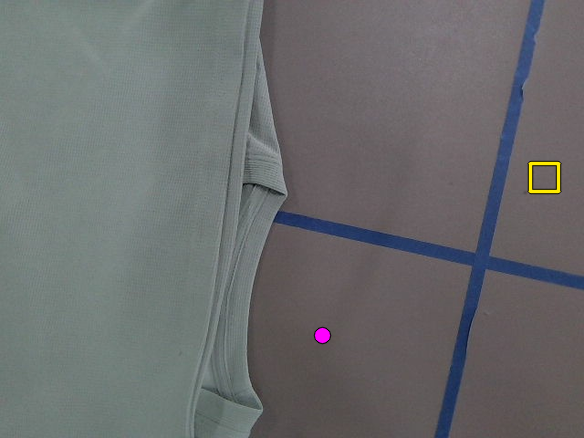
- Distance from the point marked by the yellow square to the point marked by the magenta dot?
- 8.0 inches
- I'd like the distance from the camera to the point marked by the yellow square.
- 12.4 inches
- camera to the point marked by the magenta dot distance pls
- 12.5 inches
